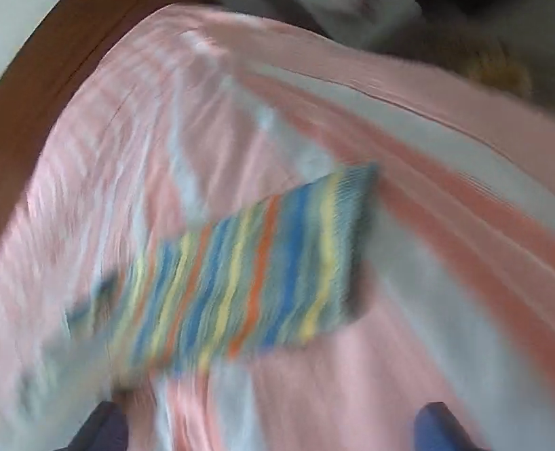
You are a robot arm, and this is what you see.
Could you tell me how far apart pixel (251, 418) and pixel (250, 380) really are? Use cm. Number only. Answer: 2.2
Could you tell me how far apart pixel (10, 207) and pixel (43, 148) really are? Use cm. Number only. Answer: 37.2
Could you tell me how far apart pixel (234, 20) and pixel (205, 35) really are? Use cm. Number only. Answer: 10.7
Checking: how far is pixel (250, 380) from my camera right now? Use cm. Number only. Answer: 20.5
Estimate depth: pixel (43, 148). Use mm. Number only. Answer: 1738
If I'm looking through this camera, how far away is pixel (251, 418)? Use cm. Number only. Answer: 18.8
